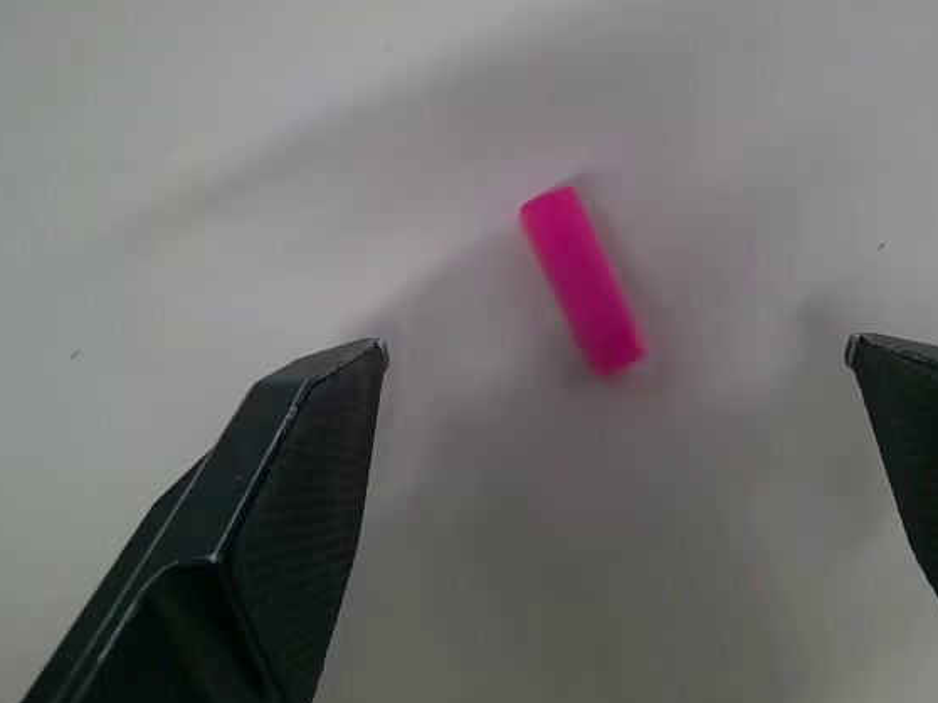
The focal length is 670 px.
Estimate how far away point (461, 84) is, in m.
0.12
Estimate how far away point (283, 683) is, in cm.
6.4
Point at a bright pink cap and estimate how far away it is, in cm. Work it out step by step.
Location: (555, 221)
Endpoints: (543, 194), (623, 368)
Span in pixels = √((623 - 543)² + (368 - 194)²) = 192 px
Physical span ≈ 3.2 cm
Depth = focal length · physical span / span in pixels = 670 · 3.2 / 192 = 11.2 cm
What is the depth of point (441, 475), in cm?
10.7
